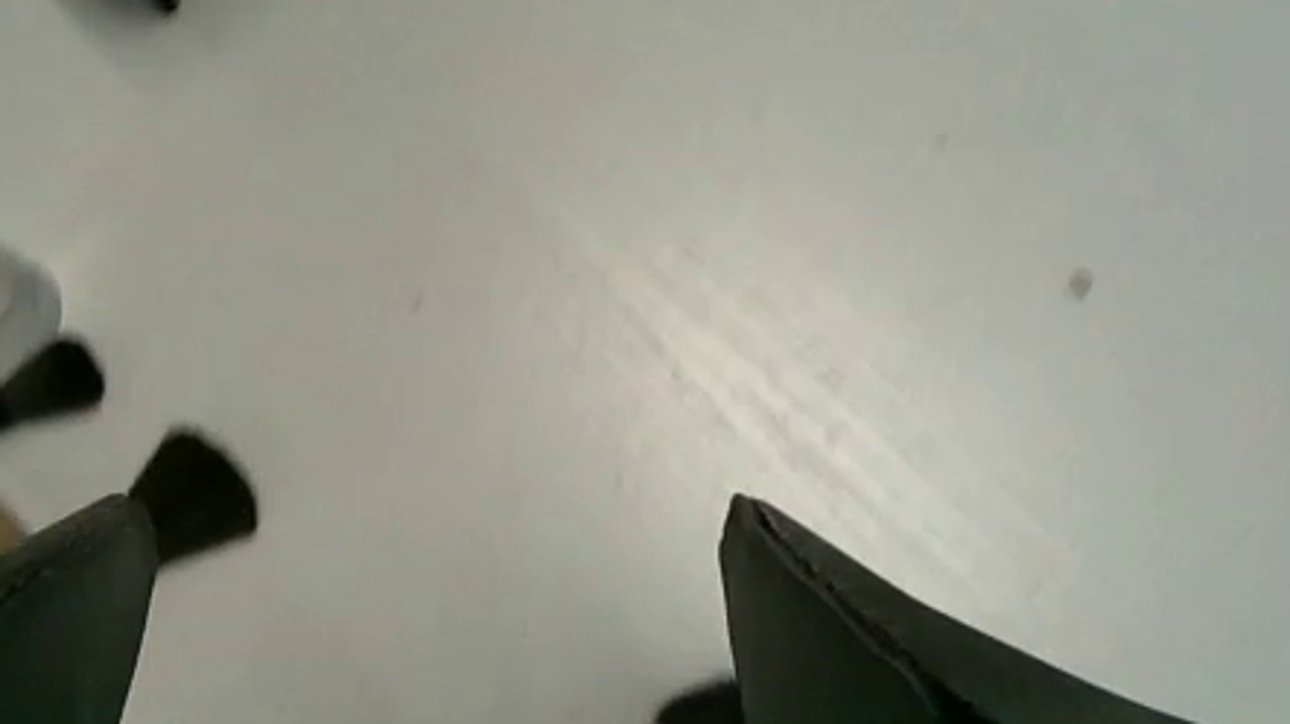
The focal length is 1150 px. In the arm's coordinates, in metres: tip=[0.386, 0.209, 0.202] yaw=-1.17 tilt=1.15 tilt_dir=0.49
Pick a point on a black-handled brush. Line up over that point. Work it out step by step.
Black-handled brush: pixel (59, 380)
Where the gripper would land: (588, 616)
Error right in the picture ≈ -0.168 m
Error up in the picture ≈ 0.073 m
Picture right, in the arm's axes = (cos(yaw), sin(yaw)) = (cos(-1.17), sin(-1.17)) = (0.390, -0.921)
Picture up, in the arm's axes = (-sin(yaw), cos(yaw)) = (0.921, 0.390)
Move = error right × picture right + error up × picture up = -0.168 × (0.390, -0.921) + 0.073 × (0.921, 0.390) = (0.002, 0.183) m
Goal = tip + move = (0.386, 0.209) + (0.002, 0.183) = (0.388, 0.392) m
Length of the move = √(0.002² + 0.183²) = 0.183 m
Lined up before the move (within 0.02 m)? 0.183 ≥ 0.02, so no
